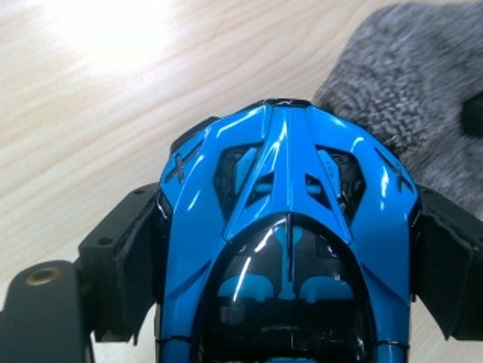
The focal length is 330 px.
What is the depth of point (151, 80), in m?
0.243
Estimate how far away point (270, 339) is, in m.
0.066
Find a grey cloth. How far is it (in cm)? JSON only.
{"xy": [427, 53], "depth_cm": 11.4}
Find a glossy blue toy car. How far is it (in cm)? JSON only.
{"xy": [289, 197], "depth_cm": 7.2}
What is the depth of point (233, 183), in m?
0.074
